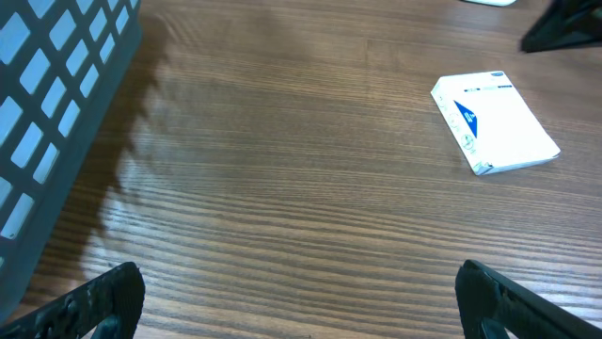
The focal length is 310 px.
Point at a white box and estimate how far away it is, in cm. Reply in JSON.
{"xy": [502, 137], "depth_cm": 28.4}
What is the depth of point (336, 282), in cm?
23.1
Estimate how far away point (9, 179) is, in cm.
16.6
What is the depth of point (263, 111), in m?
0.30
